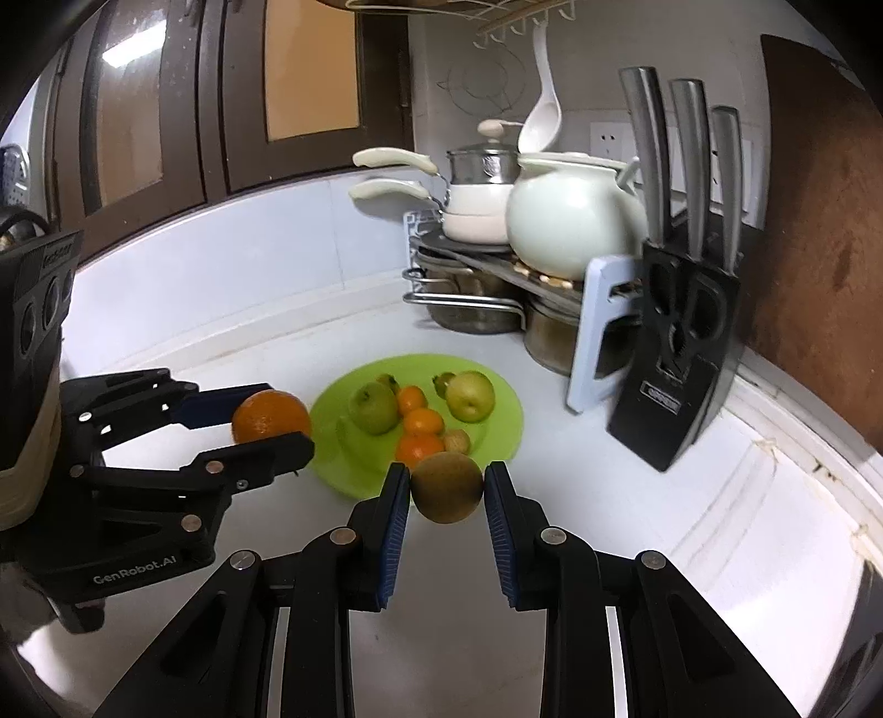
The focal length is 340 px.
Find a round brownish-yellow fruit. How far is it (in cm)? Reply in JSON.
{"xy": [446, 482], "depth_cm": 11.5}
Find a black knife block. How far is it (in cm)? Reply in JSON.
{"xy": [660, 412], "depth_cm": 26.3}
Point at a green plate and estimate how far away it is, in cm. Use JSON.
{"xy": [351, 459], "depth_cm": 30.4}
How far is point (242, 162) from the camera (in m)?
0.419
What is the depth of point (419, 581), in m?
0.214
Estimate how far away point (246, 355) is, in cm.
49.5
